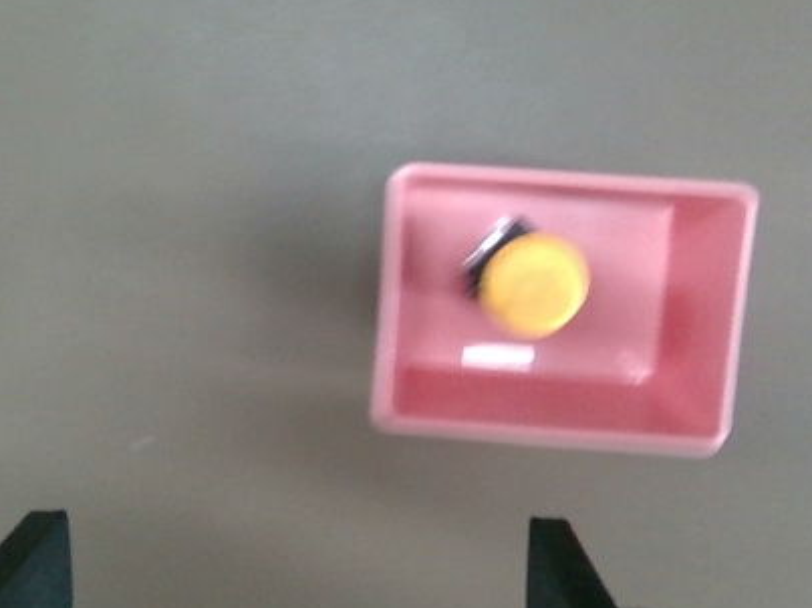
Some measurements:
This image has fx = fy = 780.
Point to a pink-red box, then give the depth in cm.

<704, 311>, 34.4cm

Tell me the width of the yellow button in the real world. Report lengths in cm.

4.2cm

